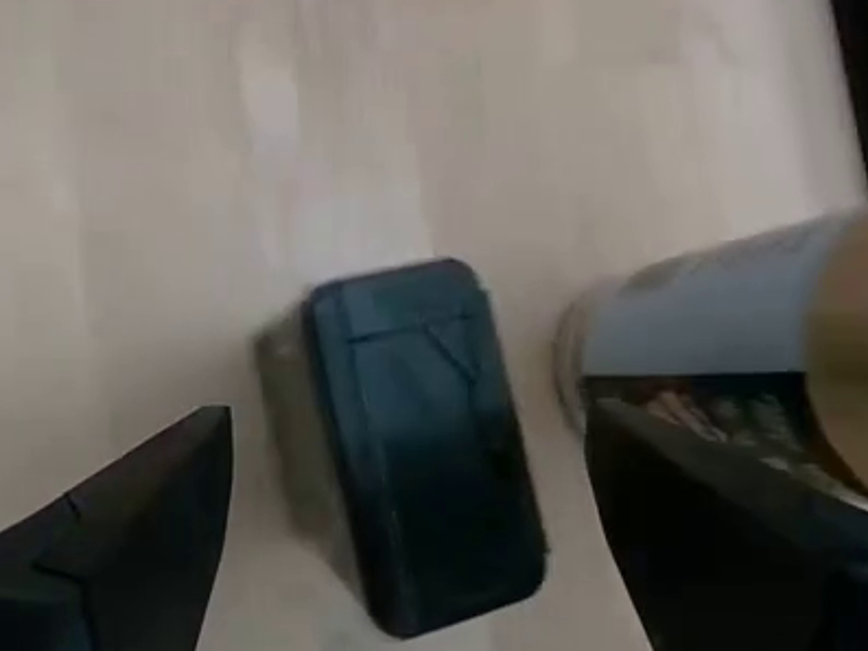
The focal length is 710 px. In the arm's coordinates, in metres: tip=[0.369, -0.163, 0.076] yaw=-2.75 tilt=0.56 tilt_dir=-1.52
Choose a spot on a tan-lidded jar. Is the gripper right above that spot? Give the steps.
Tan-lidded jar: at (858, 354)
Going straight down, the gripper lands at: (397, 434)
Error right in the image ≈ 0.070 m
Error up in the image ≈ 0.013 m
Image right, in the arm's axes = (cos(yaw), sin(yaw)) = (cos(-2.75), sin(-2.75)) = (-0.924, -0.382)
Image up, in the arm's axes = (-sin(yaw), cos(yaw)) = (0.382, -0.924)
Move = error right × image right + error up × image up = 0.070 × (-0.924, -0.382) + 0.013 × (0.382, -0.924) = (-0.060, -0.039) m
Target = tip + move = (0.369, -0.163) + (-0.060, -0.039) = (0.309, -0.202) m
Length of the move = √((-0.060)² + (-0.039)²) = 0.072 m
Lined up (within 0.02 m)? 0.072 ≥ 0.02, so no
